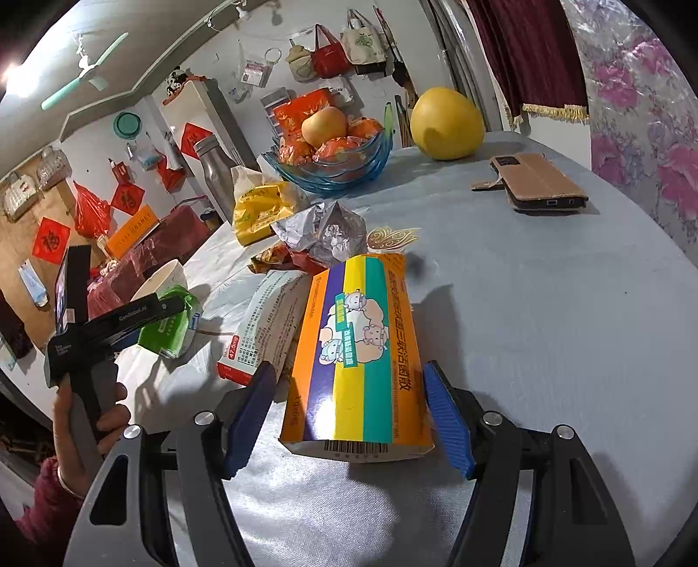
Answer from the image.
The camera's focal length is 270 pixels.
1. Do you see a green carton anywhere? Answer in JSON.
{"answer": true}
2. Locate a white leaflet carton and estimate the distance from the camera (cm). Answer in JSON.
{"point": [266, 323], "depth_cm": 18.3}
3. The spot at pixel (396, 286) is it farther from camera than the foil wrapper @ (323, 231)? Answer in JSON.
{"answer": false}
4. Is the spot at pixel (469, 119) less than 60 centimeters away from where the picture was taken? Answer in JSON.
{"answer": true}
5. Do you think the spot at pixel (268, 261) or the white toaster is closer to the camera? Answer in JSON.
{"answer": null}
